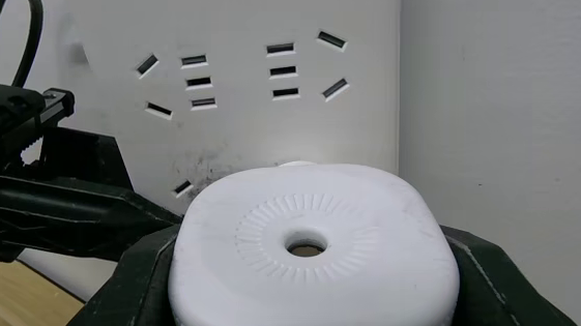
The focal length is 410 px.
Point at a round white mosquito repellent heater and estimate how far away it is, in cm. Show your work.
Position in the image: (314, 289)
Endpoints: (171, 303), (455, 303)
Size in pixels = 455 − 171 = 284 px
Actual size ≈ 4.9 cm
Distance = focal length × actual size / size in pixels = 410 × 4.9 / 284 = 7.1 cm
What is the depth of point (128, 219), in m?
0.12
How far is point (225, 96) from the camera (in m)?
0.11
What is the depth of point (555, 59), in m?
0.12
